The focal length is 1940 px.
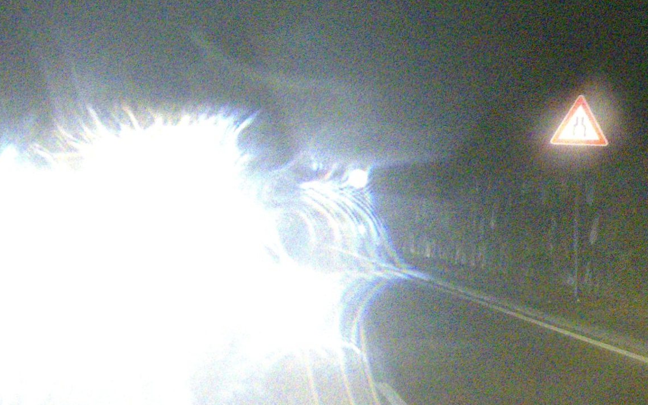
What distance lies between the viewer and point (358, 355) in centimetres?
2008

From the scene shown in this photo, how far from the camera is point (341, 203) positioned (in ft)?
221

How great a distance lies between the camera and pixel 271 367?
18.7 meters

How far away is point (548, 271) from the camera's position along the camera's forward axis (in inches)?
1339

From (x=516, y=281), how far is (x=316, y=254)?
33127 mm

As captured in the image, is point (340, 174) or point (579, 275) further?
point (340, 174)

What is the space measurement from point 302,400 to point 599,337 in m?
8.44

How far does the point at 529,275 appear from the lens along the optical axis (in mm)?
35280

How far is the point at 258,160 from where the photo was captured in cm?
6721

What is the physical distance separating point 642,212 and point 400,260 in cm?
3885

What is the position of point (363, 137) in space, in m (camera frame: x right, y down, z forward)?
(1.38, -2.21, 67.28)

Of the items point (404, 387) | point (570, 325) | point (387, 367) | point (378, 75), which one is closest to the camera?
point (404, 387)

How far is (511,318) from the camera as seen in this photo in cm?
2862

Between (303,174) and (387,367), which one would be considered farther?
(303,174)

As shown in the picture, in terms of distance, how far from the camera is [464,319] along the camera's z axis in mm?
28510

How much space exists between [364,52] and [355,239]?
644 centimetres

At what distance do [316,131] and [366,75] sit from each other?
2605 mm

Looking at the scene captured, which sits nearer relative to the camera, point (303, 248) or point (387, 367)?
point (387, 367)

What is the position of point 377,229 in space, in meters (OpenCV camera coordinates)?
(1.75, 0.87, 63.22)

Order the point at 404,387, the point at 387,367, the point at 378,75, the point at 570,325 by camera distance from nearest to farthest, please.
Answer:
the point at 404,387 → the point at 387,367 → the point at 570,325 → the point at 378,75

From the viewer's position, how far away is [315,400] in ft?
51.8

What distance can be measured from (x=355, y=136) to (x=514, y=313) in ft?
127

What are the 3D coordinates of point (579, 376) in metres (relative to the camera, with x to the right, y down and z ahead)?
(3.74, 2.54, 28.46)
